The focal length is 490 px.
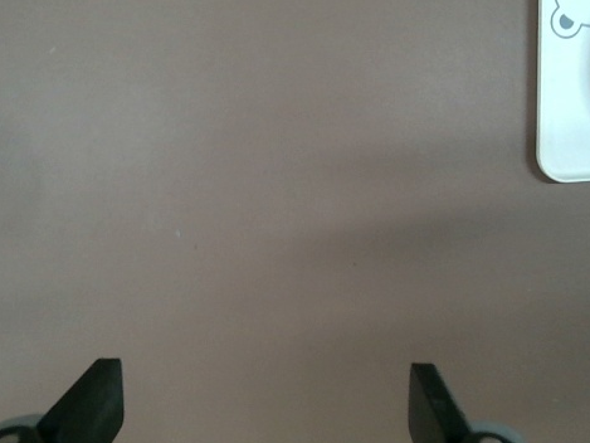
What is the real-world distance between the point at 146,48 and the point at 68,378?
1.162ft

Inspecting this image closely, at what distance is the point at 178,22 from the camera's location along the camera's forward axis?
1.559 feet

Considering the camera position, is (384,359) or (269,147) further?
(384,359)

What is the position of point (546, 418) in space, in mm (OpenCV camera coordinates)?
(300, 235, 584)

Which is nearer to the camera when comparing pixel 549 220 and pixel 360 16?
pixel 360 16

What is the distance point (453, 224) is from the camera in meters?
0.54

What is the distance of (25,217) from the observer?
1.617ft

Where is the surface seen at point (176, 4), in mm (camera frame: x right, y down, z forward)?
(-117, -214, 472)

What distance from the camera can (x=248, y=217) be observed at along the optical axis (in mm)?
514

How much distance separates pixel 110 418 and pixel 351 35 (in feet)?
1.45

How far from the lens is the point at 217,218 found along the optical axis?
51.1 cm

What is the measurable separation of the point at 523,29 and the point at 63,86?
0.48m

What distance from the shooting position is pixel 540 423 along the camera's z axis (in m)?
0.58

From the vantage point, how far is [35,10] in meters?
0.46

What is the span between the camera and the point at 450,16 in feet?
1.64

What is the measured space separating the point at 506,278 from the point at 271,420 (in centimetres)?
31.0

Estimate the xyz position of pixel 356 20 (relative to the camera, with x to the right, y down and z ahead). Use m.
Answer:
(0.063, -0.206, 0.491)

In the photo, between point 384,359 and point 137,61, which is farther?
point 384,359

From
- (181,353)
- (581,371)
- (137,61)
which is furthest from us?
(581,371)

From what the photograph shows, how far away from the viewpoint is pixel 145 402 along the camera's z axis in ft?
1.76

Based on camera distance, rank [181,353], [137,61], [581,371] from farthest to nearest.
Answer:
[581,371] > [181,353] > [137,61]

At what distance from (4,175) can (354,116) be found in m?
0.36

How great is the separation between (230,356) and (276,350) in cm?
5.0
